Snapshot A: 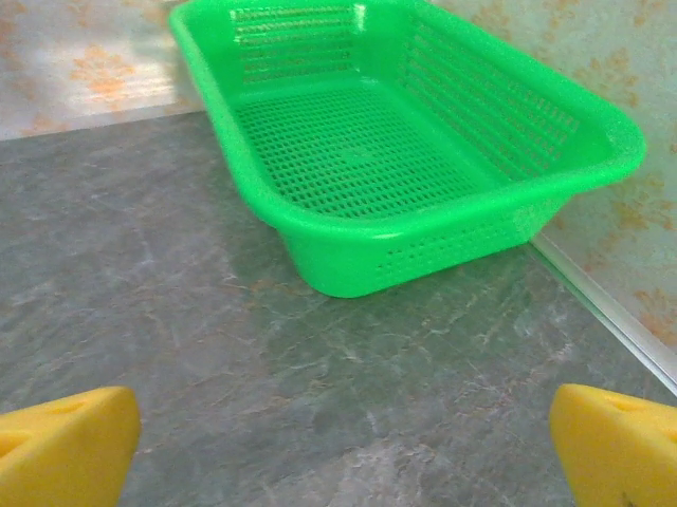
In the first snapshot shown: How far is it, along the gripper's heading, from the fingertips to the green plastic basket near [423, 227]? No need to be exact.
~11 cm
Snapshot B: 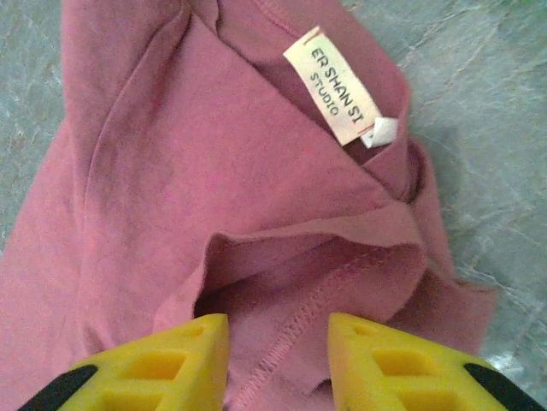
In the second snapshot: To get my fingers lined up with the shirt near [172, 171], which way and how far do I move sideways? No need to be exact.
Left: 5 cm
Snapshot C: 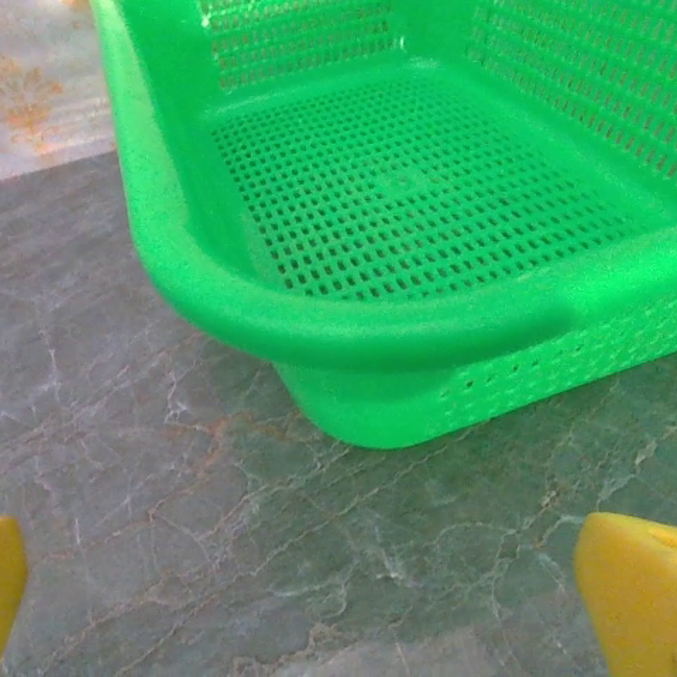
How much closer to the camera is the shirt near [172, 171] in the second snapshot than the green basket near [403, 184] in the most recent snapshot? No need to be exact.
16 cm
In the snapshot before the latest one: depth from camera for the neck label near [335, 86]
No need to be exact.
~12 cm
